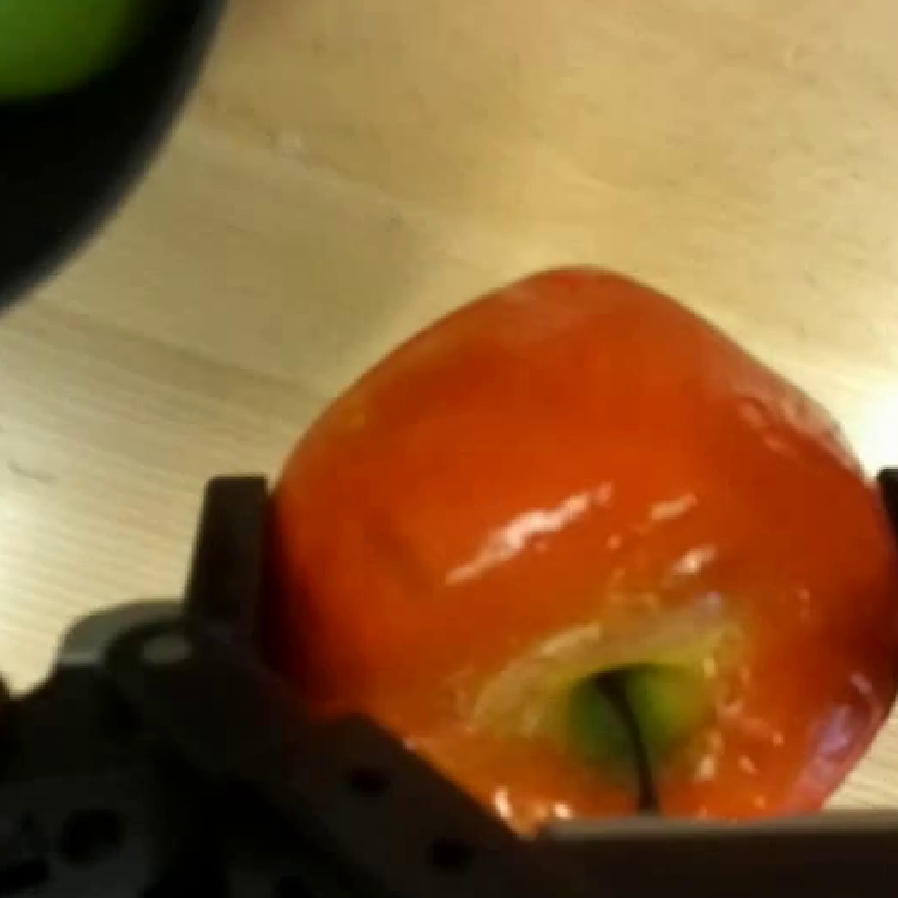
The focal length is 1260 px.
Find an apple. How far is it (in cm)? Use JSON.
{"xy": [562, 461], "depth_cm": 13.3}
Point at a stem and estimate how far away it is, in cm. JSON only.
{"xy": [632, 734], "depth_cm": 14.0}
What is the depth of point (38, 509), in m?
0.28
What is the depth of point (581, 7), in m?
0.23
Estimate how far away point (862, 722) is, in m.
0.14
